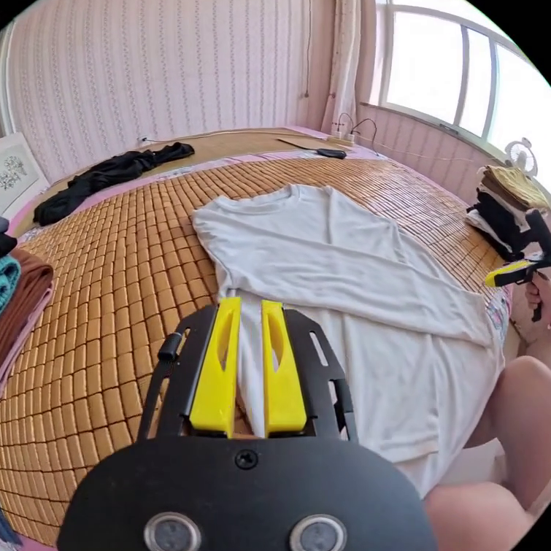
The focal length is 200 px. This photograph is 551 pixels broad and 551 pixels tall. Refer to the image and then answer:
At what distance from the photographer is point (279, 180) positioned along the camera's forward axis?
0.655 m

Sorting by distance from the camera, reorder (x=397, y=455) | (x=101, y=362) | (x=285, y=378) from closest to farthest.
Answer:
(x=285, y=378), (x=397, y=455), (x=101, y=362)

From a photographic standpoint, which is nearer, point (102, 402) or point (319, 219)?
point (102, 402)

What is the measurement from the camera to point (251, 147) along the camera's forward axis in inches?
41.03

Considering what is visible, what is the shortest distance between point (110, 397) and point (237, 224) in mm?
388

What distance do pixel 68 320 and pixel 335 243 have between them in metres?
0.527

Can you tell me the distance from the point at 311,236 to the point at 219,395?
395mm

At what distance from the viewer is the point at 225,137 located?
4.210ft

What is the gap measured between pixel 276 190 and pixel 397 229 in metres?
0.350

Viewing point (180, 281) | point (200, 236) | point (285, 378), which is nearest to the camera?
point (285, 378)

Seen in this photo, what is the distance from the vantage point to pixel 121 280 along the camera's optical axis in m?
0.304

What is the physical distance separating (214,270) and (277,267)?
108 millimetres

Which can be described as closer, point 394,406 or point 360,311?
point 394,406

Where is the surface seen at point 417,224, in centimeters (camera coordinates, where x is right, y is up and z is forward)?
(44.7, 16.8, 55.6)

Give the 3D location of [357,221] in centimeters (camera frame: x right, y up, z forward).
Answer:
(20.7, 13.7, 48.9)

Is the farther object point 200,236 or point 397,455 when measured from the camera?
point 200,236

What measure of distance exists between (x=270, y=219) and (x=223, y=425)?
1.463 ft

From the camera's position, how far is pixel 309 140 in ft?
4.277

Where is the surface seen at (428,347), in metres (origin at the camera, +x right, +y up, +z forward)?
(0.238, -0.102, 0.254)

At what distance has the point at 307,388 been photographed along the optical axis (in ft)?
0.224

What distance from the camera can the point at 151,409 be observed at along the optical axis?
54 mm

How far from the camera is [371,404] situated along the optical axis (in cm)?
19.7

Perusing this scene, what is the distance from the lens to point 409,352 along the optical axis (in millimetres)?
248
